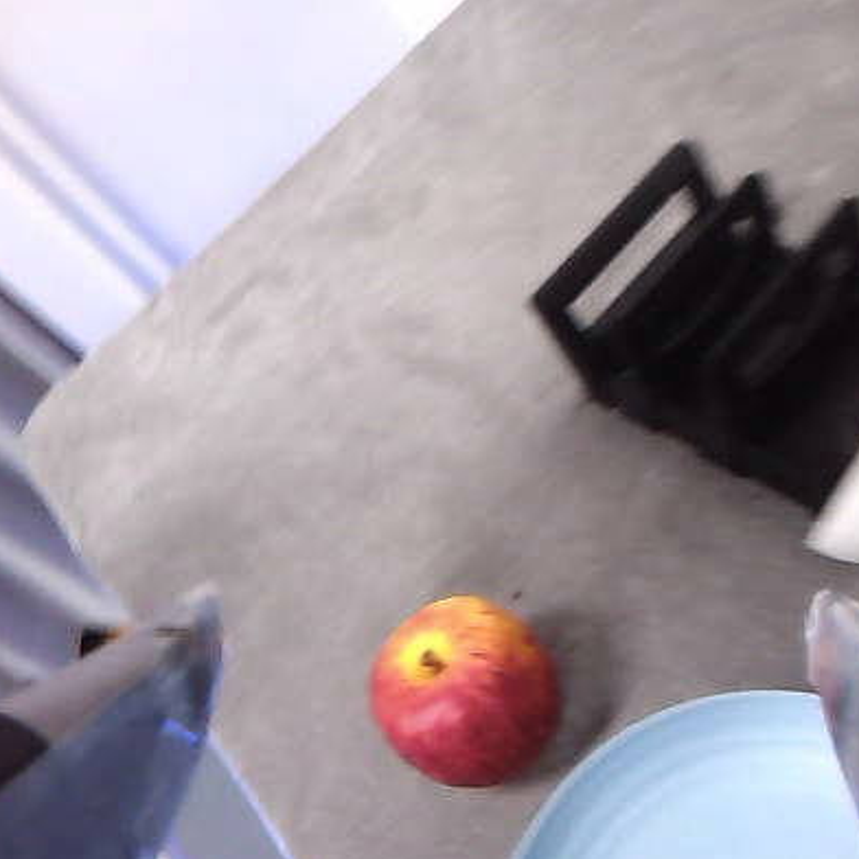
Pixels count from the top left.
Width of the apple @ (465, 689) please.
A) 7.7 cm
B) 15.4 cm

A

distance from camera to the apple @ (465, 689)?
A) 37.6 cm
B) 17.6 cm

A

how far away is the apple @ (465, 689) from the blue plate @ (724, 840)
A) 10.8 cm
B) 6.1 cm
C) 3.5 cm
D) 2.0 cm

A

